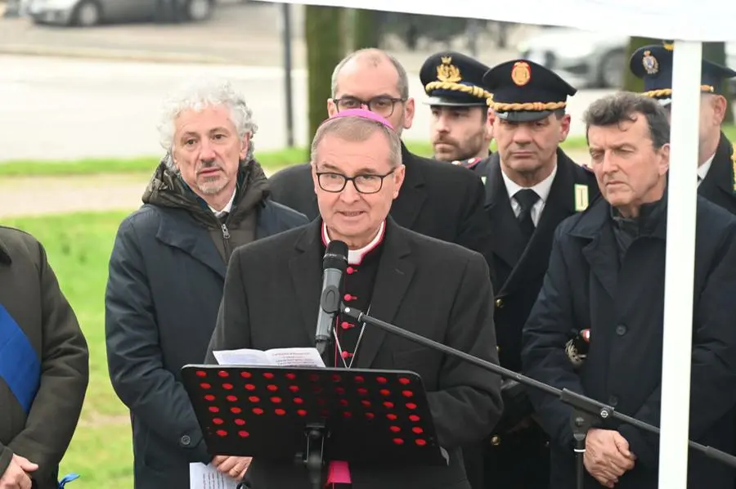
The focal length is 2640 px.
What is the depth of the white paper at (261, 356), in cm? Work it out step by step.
Edges: (213, 355), (321, 357)
True size across the view: about 29.4 cm
Size in pixels = sqrt((321 - 213)^2 + (357 - 355)^2) = 108 px
Distance = focal length * true size / size in pixels = 2640 * 29.4 / 108 = 718.7 cm
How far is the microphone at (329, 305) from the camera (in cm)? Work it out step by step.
Edges: (337, 240), (324, 353)
True size across the view: about 29.9 cm
Size in pixels = sqrt((337 - 324)^2 + (353 - 240)^2) = 114 px
Distance = focal length * true size / size in pixels = 2640 * 29.9 / 114 = 692.4 cm
